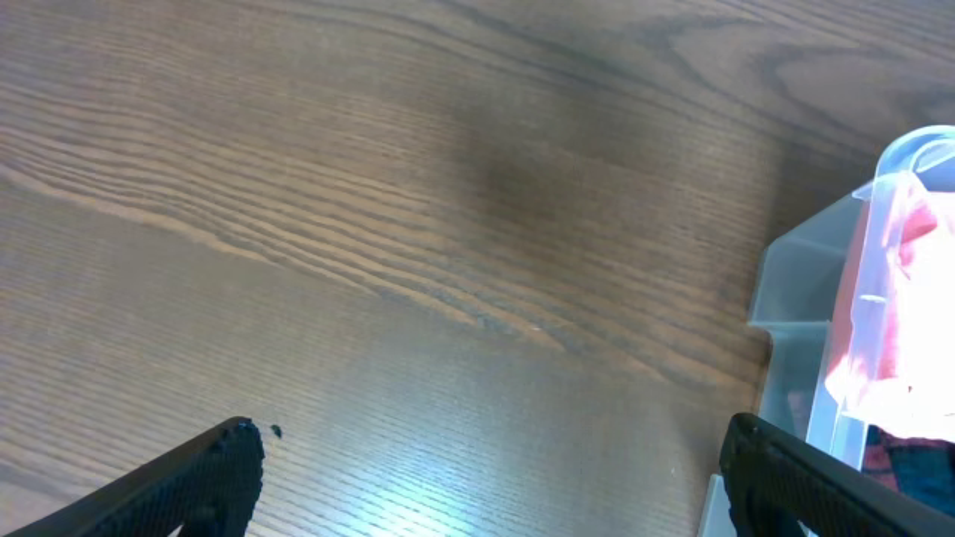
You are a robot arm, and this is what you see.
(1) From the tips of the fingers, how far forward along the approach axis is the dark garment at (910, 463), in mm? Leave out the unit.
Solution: 108
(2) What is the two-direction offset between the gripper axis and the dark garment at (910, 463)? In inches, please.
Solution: right by 8.8, down by 5.0
